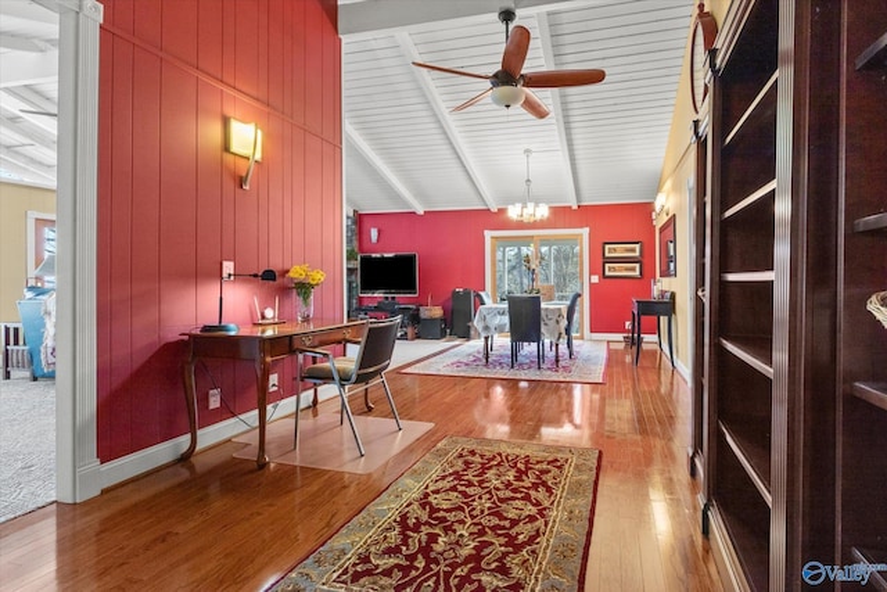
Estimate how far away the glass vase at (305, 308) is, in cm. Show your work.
Endpoints: (301, 295), (301, 322)
Actual size: about 20.3 cm
Apparent size = 322 - 295 = 27 px
Focal length: about 490 px
Distance = focal length * actual size / apparent size = 490 * 20.3 / 27 = 368.4 cm
